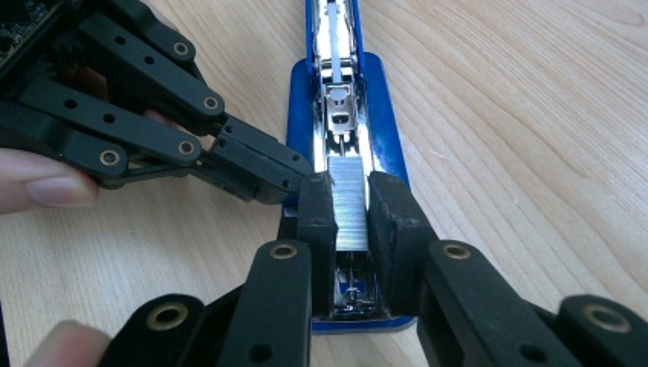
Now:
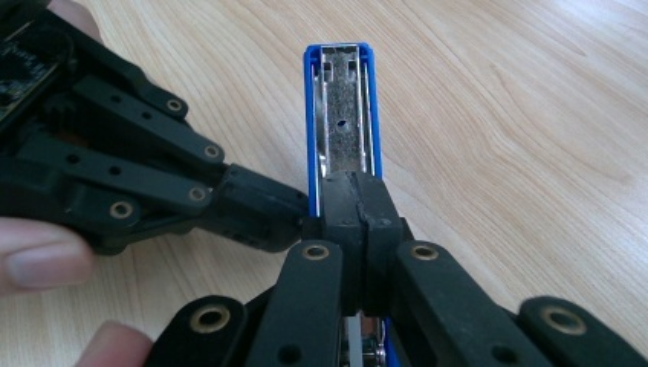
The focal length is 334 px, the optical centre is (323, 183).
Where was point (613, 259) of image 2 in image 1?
[556, 35]
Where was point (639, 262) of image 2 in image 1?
[577, 35]
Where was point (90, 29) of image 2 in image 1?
out of view
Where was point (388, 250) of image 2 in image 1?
on the gripper
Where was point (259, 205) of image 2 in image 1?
moved
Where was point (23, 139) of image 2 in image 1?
moved
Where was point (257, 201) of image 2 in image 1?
moved
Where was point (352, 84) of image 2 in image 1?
out of view
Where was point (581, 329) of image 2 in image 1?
on the gripper
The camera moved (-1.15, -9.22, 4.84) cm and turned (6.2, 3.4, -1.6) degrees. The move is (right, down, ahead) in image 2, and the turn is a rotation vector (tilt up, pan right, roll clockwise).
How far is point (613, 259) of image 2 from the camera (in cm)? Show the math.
In image 1: (556, 35)
Lens distortion: small
Corrected for the turn = (556, 35) rotated by (-6.2, -3.4, 1.6) degrees = (523, 87)
Disparity in y = 87 − 259 = -172 px
Pixels from centre = 87 − 183 = -96 px
Depth = (focal length × move down − pixels from centre × move ahead) ÷ disparity = (334 × (-9.22) − (-96) × 4.84) ÷ (-172) = (-3079.48 − (-464.64)) ÷ (-172) = -2614.84 ÷ (-172) = 15.2 cm
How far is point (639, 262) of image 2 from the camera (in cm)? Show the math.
In image 1: (577, 35)
Lens distortion: small
Corrected for the turn = (577, 35) rotated by (-6.2, -3.4, 1.6) degrees = (541, 88)
Disparity in y = 88 − 262 = -174 px
Pixels from centre = 88 − 183 = -95 px
Depth = (focal length × move down − pixels from centre × move ahead) ÷ disparity = (334 × (-9.22) − (-95) × 4.84) ÷ (-174) = (-3079.48 − (-459.8)) ÷ (-174) = -2619.68 ÷ (-174) = 15.1 cm
